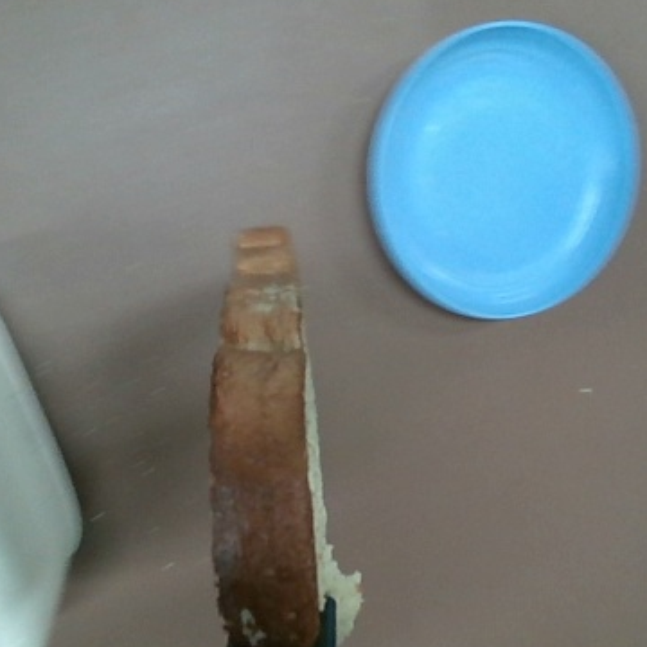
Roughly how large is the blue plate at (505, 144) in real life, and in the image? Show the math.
Physical span ≈ 19.9 cm
Edge pixels: (504, 22), (504, 317)
Span in pixels = 317 - 22 = 295 px
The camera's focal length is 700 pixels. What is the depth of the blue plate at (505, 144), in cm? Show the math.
Distance = focal length × physical span / span in pixels = 700 × 19.9 / 295 = 47.2 cm
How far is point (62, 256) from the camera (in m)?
0.444
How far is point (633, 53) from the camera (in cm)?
50.8
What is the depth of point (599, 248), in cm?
51.6
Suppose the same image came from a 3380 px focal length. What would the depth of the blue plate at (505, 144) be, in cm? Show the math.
Distance = focal length × physical span / span in pixels = 3380 × 19.9 / 295 = 228.0 cm
